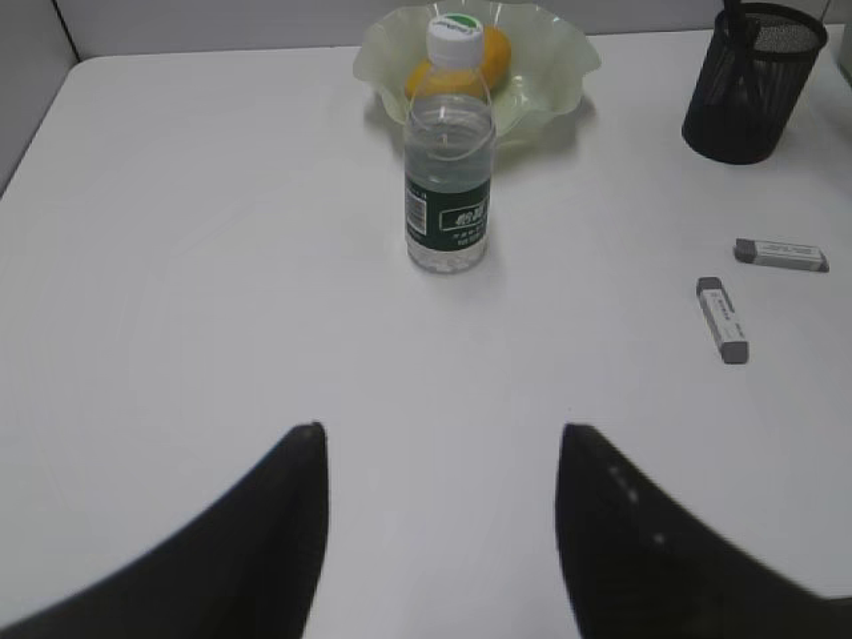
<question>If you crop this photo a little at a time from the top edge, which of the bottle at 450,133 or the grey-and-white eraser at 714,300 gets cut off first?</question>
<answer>the bottle</answer>
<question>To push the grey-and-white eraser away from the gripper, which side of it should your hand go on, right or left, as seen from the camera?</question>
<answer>left</answer>
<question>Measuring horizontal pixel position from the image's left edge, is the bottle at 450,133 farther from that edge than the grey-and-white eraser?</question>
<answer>no</answer>
